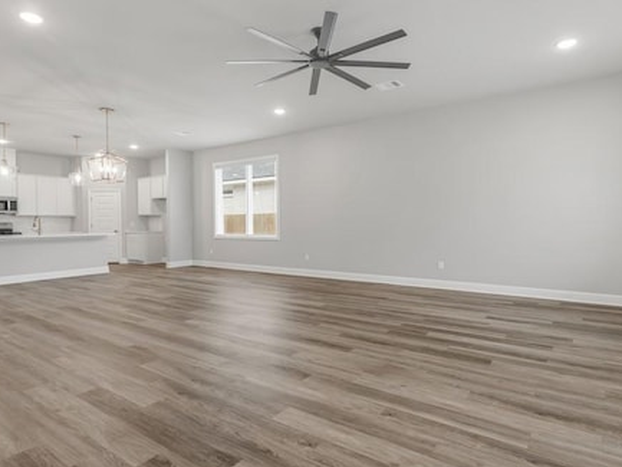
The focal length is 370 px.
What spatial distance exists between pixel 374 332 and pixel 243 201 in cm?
583

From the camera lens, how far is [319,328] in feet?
12.1

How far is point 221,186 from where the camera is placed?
9.06 meters

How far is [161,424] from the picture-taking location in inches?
76.4

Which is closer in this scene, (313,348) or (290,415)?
(290,415)

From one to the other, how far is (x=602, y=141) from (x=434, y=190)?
2.17 metres

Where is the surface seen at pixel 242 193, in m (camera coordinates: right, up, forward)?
(-1.64, 0.96, 8.70)

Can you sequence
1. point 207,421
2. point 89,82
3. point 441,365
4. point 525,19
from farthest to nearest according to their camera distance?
1. point 89,82
2. point 525,19
3. point 441,365
4. point 207,421

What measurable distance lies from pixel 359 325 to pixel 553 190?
3.37 meters

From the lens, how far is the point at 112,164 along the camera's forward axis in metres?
5.85

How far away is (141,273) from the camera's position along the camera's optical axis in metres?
7.96

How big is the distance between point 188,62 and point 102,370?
10.6ft

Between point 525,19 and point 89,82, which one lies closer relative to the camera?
point 525,19

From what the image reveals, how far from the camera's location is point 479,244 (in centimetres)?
554

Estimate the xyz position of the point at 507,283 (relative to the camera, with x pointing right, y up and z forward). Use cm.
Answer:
(283, -72, 534)

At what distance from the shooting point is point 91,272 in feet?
25.8

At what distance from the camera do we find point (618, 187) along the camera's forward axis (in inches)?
181

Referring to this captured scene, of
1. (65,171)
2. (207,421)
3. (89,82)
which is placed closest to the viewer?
(207,421)

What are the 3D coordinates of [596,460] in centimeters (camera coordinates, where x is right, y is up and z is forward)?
(126, -100, 165)

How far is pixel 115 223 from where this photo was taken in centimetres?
1011

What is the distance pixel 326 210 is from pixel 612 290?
442 centimetres

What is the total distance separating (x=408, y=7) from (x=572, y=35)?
1.80 m

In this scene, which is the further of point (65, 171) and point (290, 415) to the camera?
point (65, 171)
